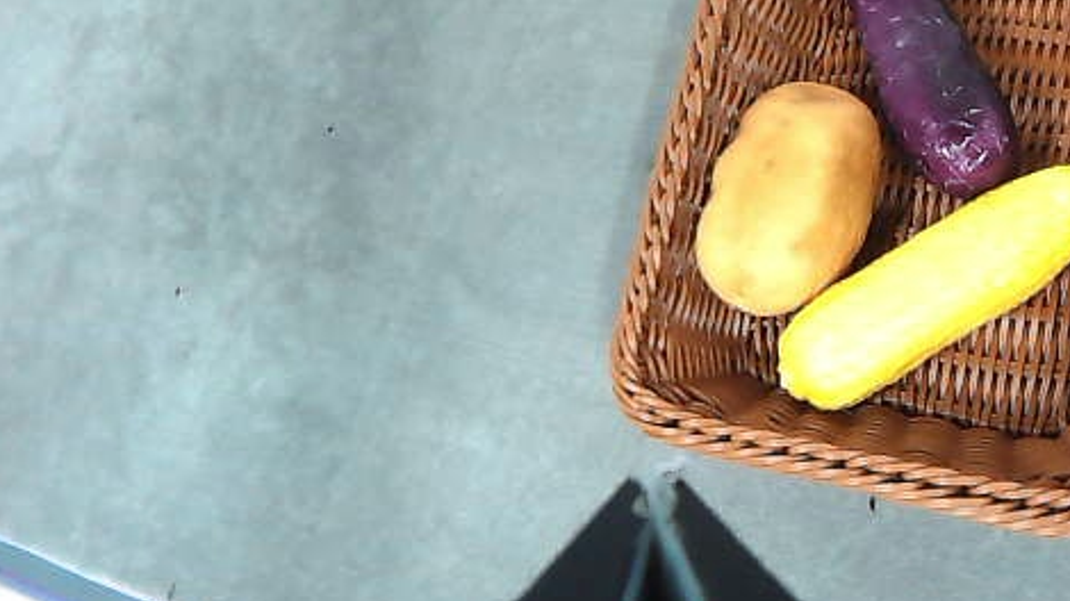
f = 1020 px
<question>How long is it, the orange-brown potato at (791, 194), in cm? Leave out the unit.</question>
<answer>9</answer>
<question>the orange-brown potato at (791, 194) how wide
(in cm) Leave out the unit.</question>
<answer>6</answer>
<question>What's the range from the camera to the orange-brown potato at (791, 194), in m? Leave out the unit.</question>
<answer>0.36</answer>
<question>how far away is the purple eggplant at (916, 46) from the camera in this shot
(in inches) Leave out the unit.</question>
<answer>15</answer>
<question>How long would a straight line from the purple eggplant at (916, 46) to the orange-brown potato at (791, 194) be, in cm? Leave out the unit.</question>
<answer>8</answer>
